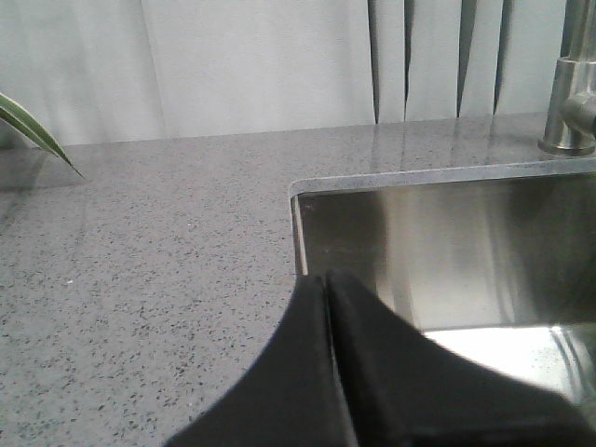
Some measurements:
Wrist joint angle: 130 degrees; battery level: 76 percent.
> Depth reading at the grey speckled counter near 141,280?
about 31.0 centimeters
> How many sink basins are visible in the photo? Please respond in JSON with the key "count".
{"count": 1}
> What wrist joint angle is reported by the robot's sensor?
The reported wrist joint angle is 130 degrees.
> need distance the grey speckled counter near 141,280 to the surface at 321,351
about 25.9 centimeters
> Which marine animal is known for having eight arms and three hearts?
The octopus
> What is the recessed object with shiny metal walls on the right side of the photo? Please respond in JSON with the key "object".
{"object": "sink"}
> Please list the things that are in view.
The view shows a speckled countertop, a metal sink, part of a metal faucet, a green leaf, a pale backdrop and a dark gripper.
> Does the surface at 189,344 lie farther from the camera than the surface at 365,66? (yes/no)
no
